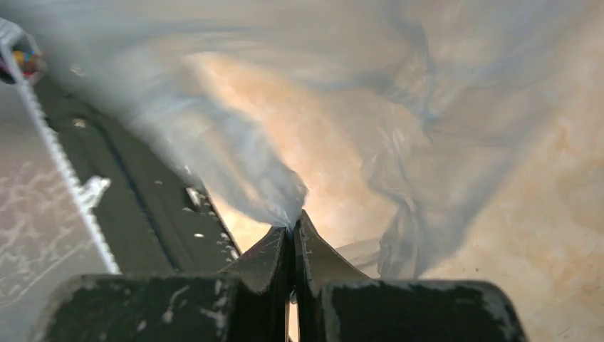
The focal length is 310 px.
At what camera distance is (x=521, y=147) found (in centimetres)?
21.6

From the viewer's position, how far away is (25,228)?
0.327 meters

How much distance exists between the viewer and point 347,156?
248 millimetres

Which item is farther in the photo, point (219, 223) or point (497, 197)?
point (219, 223)

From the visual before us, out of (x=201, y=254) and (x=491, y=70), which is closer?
(x=491, y=70)

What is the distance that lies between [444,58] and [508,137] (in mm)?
74

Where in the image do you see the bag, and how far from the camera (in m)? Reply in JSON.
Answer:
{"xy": [235, 156], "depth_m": 0.264}

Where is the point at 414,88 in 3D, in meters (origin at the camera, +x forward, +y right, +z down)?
(0.235, 0.086, -0.065)

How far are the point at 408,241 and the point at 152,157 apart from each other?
239 millimetres

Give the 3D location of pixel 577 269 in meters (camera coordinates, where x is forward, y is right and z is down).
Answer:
(0.208, 0.188, 0.066)

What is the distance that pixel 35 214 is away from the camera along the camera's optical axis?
32.4 cm

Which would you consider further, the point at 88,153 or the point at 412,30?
the point at 88,153

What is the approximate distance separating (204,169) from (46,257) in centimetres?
20.8

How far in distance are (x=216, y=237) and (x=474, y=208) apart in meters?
0.211

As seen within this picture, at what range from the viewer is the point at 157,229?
28.6cm

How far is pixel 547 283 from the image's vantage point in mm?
212

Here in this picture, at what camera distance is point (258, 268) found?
8.0 cm

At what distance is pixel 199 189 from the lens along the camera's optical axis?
0.282m
